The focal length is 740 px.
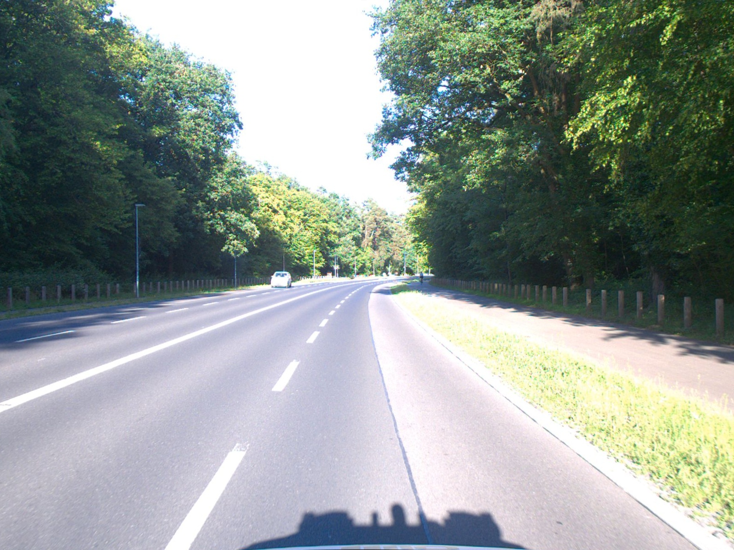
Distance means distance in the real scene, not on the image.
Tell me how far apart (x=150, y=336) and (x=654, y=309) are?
14606 millimetres

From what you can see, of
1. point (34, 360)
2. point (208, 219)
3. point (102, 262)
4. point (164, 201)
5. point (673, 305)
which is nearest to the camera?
point (34, 360)

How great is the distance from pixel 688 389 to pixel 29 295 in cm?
2935

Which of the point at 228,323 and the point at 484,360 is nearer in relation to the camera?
the point at 484,360

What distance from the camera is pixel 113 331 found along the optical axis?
723 inches

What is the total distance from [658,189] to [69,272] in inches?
1268

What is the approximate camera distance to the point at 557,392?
9435mm

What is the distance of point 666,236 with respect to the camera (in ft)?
71.4

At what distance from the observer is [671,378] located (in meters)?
10.7

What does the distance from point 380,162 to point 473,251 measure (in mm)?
29936

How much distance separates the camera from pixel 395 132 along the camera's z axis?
35.9 meters

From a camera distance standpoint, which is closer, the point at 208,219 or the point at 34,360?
the point at 34,360

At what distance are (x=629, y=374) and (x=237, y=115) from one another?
200 ft

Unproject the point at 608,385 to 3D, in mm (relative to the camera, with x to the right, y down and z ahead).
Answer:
(3045, 1325, 9380)

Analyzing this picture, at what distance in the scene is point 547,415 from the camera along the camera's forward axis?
8073mm

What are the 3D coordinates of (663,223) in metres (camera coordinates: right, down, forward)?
(9.36, -1.55, 23.46)

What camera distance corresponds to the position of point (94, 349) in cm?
1408

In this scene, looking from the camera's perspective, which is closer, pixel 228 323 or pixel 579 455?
pixel 579 455

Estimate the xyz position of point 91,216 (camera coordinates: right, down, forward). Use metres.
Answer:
(-14.74, -2.98, 39.53)

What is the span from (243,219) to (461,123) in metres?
29.8

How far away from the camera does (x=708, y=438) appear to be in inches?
251

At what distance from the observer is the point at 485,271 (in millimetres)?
56465

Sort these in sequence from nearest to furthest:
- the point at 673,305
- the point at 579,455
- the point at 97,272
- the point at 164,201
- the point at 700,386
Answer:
the point at 579,455 → the point at 700,386 → the point at 673,305 → the point at 97,272 → the point at 164,201
